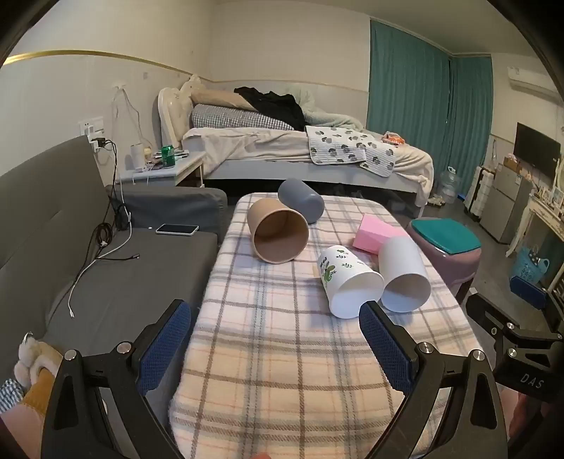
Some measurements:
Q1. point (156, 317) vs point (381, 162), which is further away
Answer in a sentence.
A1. Point (381, 162) is the more distant one.

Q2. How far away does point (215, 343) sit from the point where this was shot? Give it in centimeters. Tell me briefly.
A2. Approximately 22 cm.

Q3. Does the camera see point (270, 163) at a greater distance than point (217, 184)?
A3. nope

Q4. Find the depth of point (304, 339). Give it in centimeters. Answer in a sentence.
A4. I'd say 23 cm.

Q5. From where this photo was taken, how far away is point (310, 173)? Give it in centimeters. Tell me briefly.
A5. Roughly 144 cm from the viewpoint.

